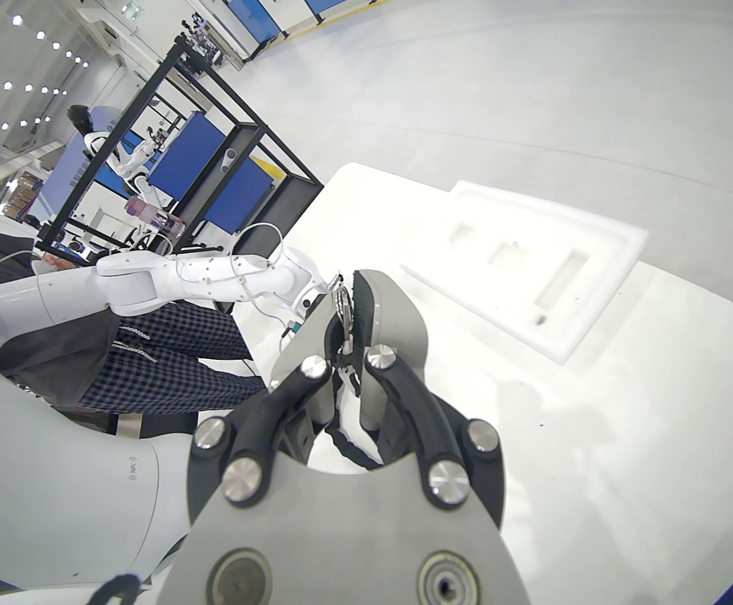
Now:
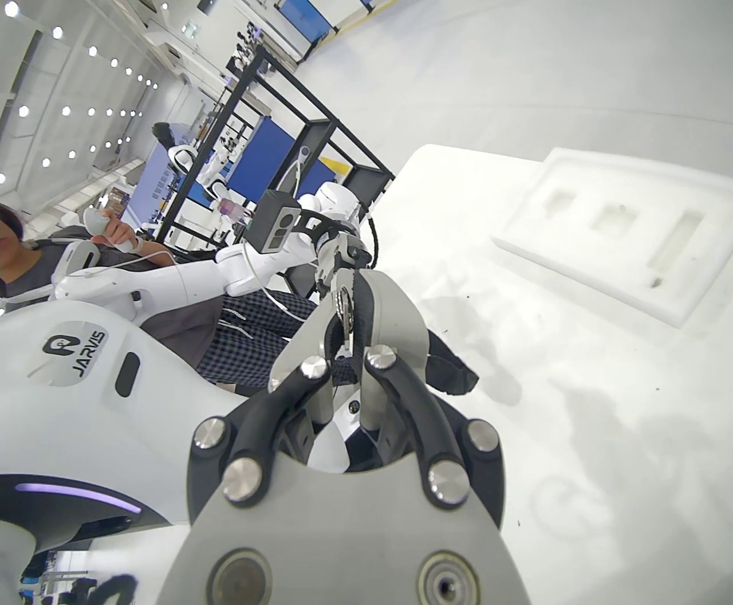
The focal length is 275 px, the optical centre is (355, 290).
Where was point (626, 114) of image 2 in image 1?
[540, 151]
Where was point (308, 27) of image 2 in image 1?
[257, 27]
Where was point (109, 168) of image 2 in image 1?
[22, 150]
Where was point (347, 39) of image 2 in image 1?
[296, 45]
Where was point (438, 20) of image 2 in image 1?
[384, 42]
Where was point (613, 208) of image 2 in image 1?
[508, 244]
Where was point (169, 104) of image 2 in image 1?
[100, 85]
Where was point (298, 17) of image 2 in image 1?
[247, 15]
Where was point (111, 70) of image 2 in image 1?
[37, 42]
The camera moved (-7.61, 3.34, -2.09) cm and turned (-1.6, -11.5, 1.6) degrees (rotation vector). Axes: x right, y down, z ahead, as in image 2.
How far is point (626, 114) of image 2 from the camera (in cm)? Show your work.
In image 1: (540, 151)
Lens distortion: too large to triangulate
Depth by eye ≈ 99.6 cm
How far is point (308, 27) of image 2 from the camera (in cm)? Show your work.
In image 1: (257, 27)
Lens distortion: too large to triangulate
Depth by eye ≈ 497.4 cm
